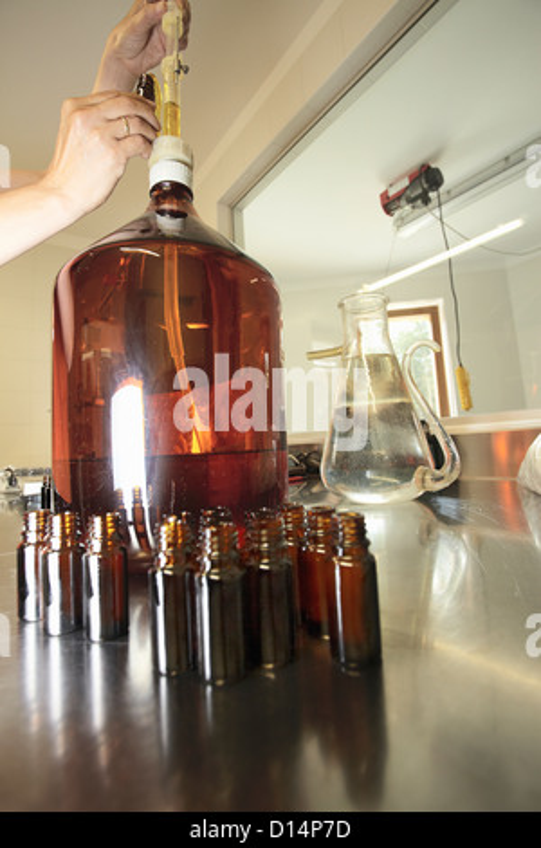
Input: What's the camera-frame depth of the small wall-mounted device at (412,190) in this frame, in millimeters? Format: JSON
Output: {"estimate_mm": 2512}
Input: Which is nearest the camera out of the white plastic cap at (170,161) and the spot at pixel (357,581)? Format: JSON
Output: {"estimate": "spot at pixel (357,581)"}
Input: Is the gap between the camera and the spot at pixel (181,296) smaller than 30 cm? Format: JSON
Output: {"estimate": false}
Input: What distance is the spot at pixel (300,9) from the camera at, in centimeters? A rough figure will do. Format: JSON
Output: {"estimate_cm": 186}
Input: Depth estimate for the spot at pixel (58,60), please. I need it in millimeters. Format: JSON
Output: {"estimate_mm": 2181}
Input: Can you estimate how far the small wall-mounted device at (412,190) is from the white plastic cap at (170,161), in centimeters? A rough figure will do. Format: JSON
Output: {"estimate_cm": 227}
